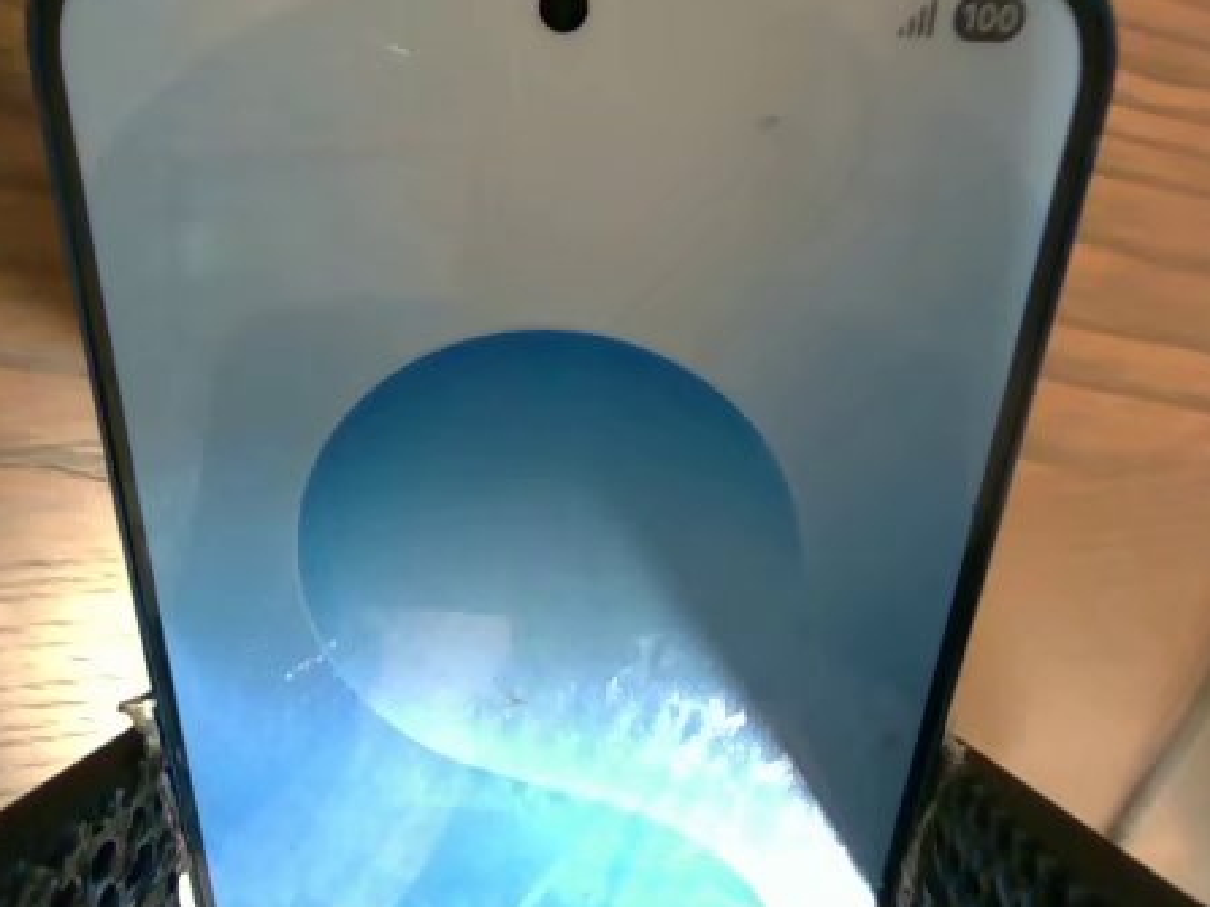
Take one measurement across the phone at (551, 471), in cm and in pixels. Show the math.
Physical size ≈ 7.4 cm
Endpoints: (112, 471), (1008, 471)
Apparent size = 1008 − 112 = 896 px
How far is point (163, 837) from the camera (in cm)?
9.2
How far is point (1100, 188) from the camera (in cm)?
18.7
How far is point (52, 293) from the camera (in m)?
0.118
